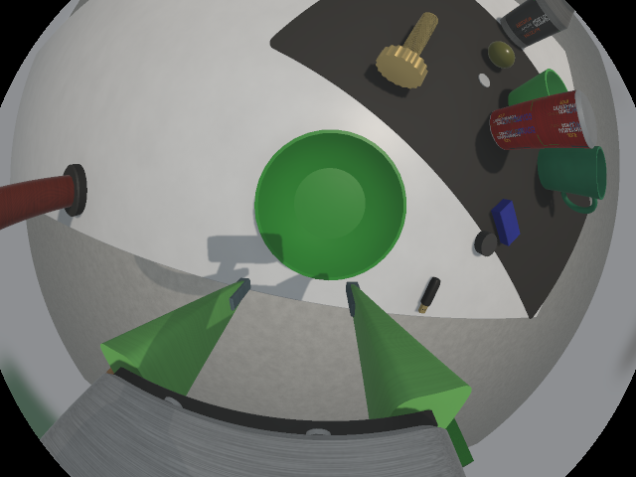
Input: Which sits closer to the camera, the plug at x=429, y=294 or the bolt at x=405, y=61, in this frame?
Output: The bolt.
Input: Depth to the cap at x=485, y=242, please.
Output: 19.9 cm.
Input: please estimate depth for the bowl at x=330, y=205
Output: 20.1 cm.
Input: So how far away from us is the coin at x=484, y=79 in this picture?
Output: 15.7 cm.
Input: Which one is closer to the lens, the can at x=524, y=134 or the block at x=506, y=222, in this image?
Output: The can.
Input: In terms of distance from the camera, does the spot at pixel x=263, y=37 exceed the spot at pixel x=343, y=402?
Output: No.
